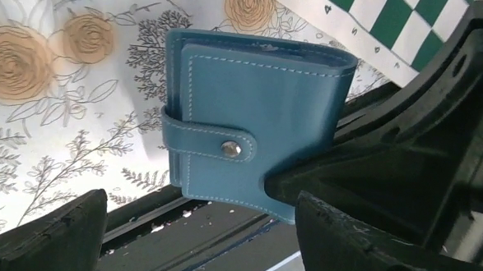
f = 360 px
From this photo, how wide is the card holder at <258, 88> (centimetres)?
Approx. 7.9 centimetres.
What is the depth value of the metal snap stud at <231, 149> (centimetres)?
Approx. 17.8 centimetres.
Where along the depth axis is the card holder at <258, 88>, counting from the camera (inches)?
Approx. 5.9 inches.
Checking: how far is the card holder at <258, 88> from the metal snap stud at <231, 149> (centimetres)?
Approx. 3.8 centimetres.
